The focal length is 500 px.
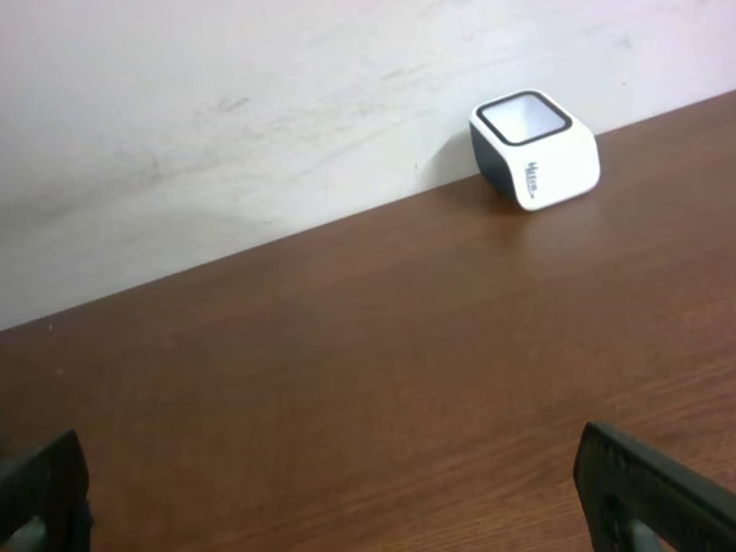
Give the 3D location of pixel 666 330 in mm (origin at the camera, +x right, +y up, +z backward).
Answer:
(195, -36, -338)

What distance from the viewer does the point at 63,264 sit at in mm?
606

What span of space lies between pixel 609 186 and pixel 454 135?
185 mm

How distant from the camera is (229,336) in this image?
1.528 feet

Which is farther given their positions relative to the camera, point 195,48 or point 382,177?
point 382,177

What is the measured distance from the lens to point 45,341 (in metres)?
0.564

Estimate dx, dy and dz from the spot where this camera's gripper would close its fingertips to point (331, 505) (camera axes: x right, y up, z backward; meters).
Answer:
(-0.014, -0.098, -0.191)

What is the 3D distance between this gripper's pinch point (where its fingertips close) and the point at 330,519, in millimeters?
211

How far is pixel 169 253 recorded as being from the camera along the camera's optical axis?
0.624m

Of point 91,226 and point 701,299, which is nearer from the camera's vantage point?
point 701,299

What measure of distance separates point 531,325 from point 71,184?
52.6 centimetres

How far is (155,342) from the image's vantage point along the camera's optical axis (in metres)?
0.493

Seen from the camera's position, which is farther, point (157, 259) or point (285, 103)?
point (157, 259)

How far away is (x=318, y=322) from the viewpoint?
0.447 m

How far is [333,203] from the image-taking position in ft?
2.063

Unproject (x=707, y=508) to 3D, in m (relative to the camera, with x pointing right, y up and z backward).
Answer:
(0.046, -0.031, -0.069)

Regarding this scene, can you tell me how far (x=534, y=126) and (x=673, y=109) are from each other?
0.254 metres

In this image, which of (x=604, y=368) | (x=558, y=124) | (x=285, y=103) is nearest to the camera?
(x=604, y=368)

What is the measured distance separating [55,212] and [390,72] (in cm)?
42.9

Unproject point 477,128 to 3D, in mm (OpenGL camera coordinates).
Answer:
(115, 157, -536)

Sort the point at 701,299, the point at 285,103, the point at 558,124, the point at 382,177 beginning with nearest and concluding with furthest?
the point at 701,299 < the point at 558,124 < the point at 285,103 < the point at 382,177

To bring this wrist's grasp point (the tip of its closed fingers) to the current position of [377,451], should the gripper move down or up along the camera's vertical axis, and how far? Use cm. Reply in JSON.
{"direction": "down", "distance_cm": 7.5}

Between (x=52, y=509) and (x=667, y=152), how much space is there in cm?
62.7

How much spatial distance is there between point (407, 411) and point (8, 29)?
1.778ft

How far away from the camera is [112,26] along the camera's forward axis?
49.6 cm

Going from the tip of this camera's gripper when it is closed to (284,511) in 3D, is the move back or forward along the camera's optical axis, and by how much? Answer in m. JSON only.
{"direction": "forward", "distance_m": 0.195}

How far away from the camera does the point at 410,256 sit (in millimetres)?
506
